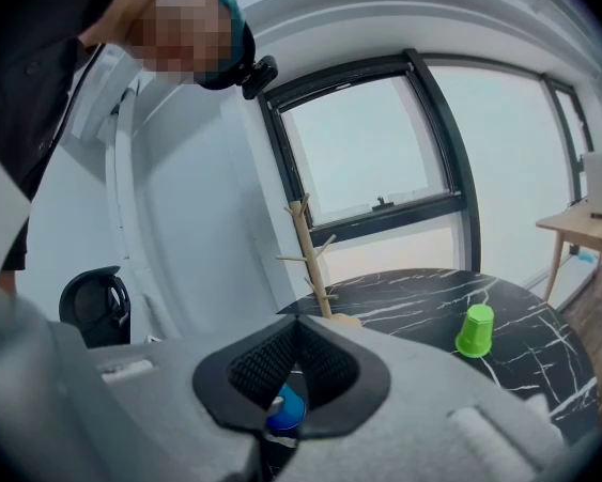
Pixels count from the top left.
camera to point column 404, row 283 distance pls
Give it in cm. 48.7 cm
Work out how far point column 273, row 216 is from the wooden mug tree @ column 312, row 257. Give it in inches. 12.2 in
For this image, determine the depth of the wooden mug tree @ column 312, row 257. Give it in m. 0.335 m
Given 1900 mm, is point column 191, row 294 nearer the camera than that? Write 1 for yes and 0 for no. 1
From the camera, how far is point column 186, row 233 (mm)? 702 mm
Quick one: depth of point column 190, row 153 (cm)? 60.6 cm
